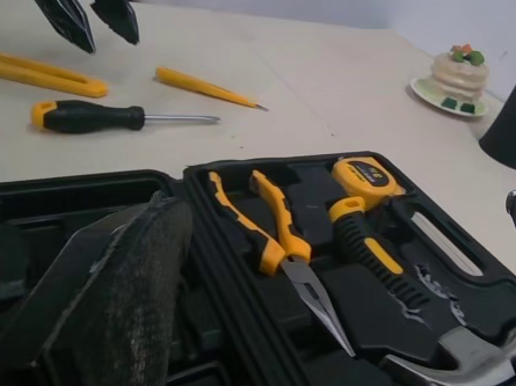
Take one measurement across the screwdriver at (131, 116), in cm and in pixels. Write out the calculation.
Real size: about 15.2 cm
Opposite edges: (31, 116), (215, 116)
Size in the image = 215 - 31 = 184 px
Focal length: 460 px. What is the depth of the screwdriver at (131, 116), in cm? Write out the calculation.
Depth = focal length * real size / size in the image = 460 * 15.2 / 184 = 38.0 cm
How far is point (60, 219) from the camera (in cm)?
27.2
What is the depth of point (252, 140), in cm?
43.3
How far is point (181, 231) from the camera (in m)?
0.094
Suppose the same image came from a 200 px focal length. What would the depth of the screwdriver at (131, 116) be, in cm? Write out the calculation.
Depth = focal length * real size / size in the image = 200 * 15.2 / 184 = 16.5 cm
